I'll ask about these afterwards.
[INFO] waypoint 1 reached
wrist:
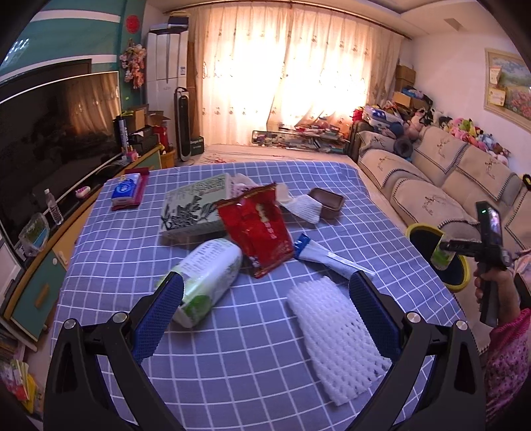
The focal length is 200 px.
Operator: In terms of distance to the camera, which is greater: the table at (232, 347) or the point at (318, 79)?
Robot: The point at (318, 79)
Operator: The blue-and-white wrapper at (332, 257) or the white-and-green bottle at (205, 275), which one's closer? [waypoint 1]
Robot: The white-and-green bottle
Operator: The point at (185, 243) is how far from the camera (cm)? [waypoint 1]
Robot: Approximately 29 centimetres
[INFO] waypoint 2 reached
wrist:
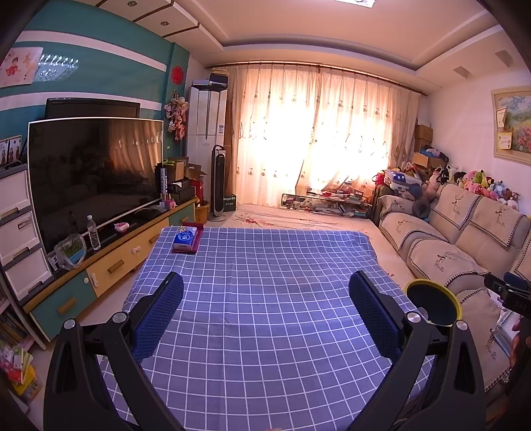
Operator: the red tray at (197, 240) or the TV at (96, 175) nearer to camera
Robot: The red tray
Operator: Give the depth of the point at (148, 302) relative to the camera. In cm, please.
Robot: Approximately 7 centimetres
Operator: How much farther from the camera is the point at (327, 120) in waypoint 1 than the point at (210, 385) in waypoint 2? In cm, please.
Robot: 234 centimetres
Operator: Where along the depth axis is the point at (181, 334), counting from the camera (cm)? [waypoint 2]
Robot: Approximately 28 centimetres
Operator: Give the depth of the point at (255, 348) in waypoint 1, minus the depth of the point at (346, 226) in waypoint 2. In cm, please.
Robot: -207 centimetres
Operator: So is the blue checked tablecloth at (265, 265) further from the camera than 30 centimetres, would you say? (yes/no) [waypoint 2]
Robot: Yes
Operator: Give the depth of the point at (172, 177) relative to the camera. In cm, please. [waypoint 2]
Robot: Approximately 199 centimetres
